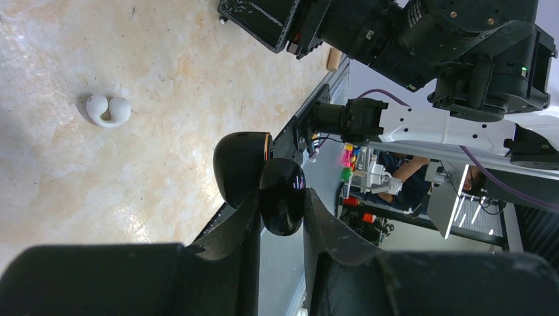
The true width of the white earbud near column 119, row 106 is 17 mm.
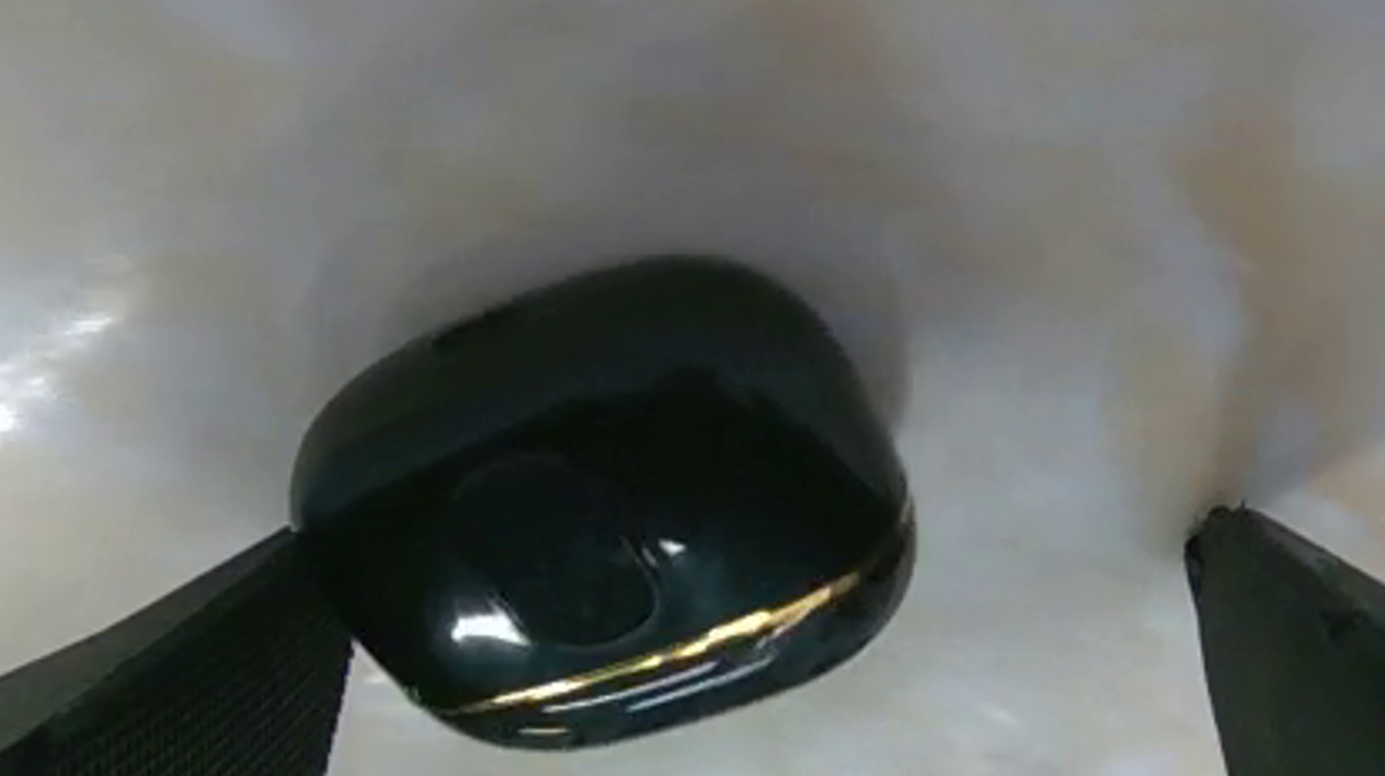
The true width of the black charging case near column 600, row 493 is 51 mm.
